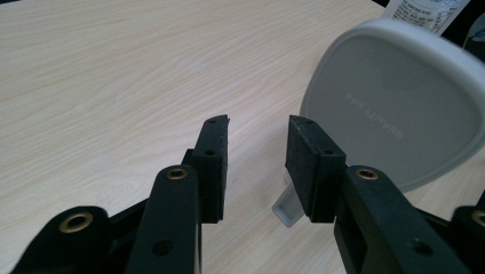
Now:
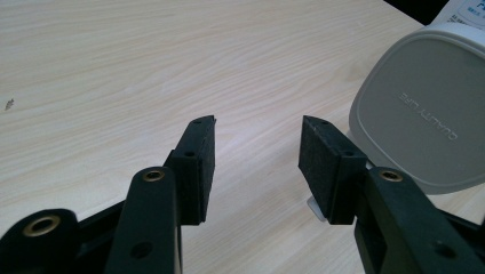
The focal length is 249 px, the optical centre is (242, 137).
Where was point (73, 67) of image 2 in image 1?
[15, 88]
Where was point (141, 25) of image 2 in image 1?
[90, 34]
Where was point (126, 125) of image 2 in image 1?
[78, 146]
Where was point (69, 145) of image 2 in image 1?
[14, 176]
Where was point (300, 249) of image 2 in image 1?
[270, 257]
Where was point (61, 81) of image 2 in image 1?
[1, 105]
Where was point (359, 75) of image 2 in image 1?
hidden
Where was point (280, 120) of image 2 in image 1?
[244, 122]
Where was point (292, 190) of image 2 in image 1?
[259, 195]
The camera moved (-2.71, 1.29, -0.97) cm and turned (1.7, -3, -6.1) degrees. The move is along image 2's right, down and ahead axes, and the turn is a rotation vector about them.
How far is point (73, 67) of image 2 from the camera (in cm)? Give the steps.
In image 1: (15, 88)
Lens distortion: small
Without the rotation = (15, 88) rotated by (-1.7, 3, 6.1) degrees = (45, 76)
Parallax in x = 45 − 73 = -28 px
Pixels from centre = 45 − 242 = -197 px
Depth = (focal length × move right − pixels from centre × move ahead) / parallax = (249 × (-2.71) − (-197) × (-0.97)) / (-28) = (-674.79 − 191.09) / (-28) = -865.88 / (-28) = 30.9 cm
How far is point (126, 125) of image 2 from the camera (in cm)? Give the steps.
In image 1: (78, 146)
Lens distortion: small
Without the rotation = (78, 146) rotated by (-1.7, 3, 6.1) degrees = (96, 137)
Parallax in x = 96 − 126 = -30 px
Pixels from centre = 96 − 242 = -146 px
Depth = (focal length × move right − pixels from centre × move ahead) / parallax = (249 × (-2.71) − (-146) × (-0.97)) / (-30) = (-674.79 − 141.62) / (-30) = -816.41 / (-30) = 27.2 cm
